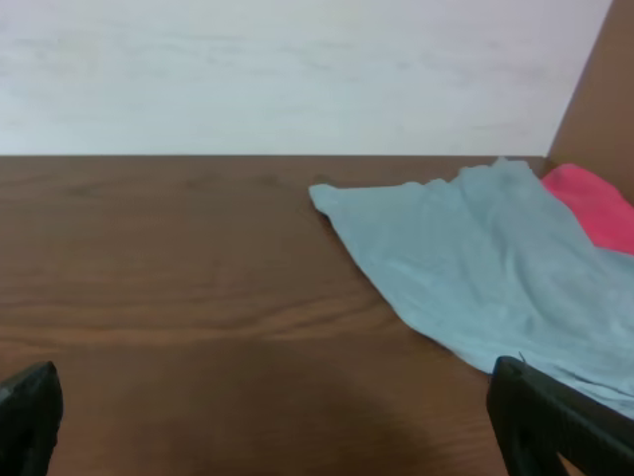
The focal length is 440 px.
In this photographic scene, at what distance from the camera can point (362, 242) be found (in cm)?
43.0

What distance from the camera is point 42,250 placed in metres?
0.375

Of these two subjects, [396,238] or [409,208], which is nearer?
[396,238]

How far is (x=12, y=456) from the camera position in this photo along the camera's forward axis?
3.03 inches

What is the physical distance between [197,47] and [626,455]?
1.770ft

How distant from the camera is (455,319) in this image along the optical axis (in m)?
0.360

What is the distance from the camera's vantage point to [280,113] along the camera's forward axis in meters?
0.564

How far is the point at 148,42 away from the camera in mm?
488

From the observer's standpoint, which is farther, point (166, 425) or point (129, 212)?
point (129, 212)

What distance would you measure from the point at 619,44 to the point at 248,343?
22.39 inches

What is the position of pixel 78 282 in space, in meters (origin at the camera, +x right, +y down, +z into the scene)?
(-0.201, 0.037, 0.347)

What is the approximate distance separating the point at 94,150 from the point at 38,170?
0.245ft

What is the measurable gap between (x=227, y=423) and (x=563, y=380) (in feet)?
0.757

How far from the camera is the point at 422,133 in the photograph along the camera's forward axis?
61.7 cm

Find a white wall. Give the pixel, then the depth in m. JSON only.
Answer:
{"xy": [221, 65], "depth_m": 0.518}

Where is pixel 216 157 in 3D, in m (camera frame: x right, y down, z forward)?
(-0.136, -0.108, 0.575)

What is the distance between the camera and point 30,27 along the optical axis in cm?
45.5

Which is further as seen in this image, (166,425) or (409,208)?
(409,208)

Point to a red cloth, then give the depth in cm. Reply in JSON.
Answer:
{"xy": [610, 217], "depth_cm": 48.9}
